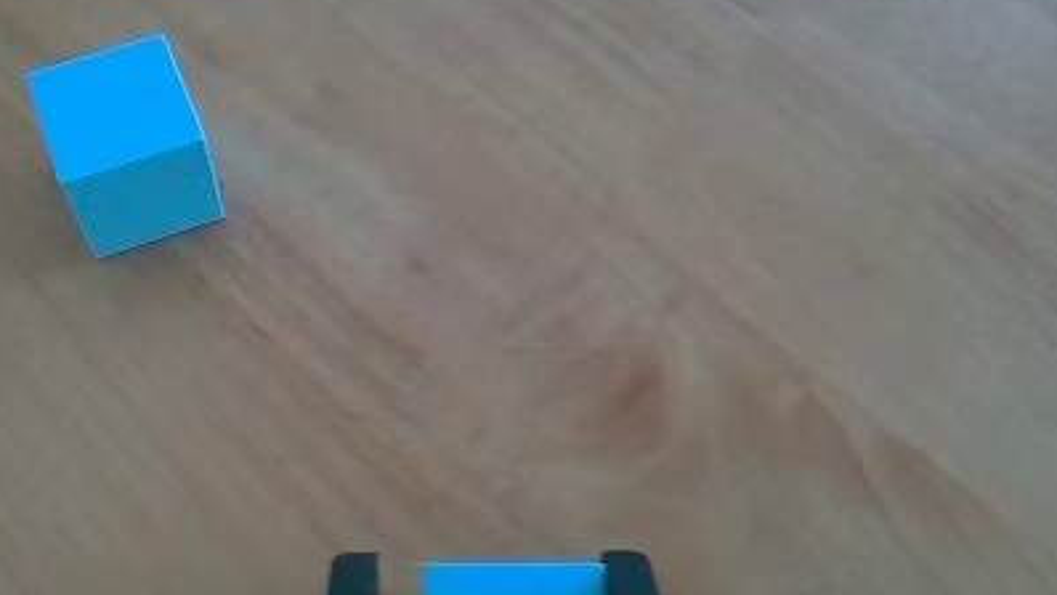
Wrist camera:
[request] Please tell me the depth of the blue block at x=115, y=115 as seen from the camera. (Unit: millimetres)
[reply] 212
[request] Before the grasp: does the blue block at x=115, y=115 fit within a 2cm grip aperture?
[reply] no
